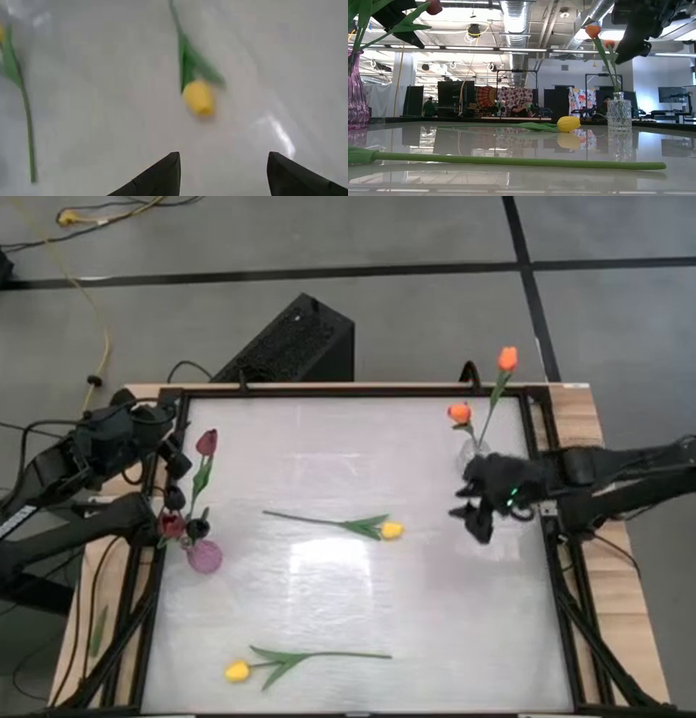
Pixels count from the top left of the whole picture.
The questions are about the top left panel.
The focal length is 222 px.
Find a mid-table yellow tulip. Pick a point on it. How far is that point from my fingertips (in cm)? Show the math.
Where the fingertips would meet: at (226, 162), depth ≈ 10.9 cm
Mid-table yellow tulip: at (199, 98), depth ≈ 27.0 cm
Forward = object depth - fingertip depth = 27.0 - 10.9 = 16.1 cm
Right of the fingertips ≈ -1.8 cm
Down from the fingertips ≈ -5.1 cm
Total distance = sqrt(forward^2 + right^2 + down^2) = sqrt(16.1^2 + (-1.8)^2 + (-5.1)^2) = 17.0 cm
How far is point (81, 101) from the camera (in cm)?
35.2
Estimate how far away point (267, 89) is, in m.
0.282
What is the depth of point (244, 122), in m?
0.276
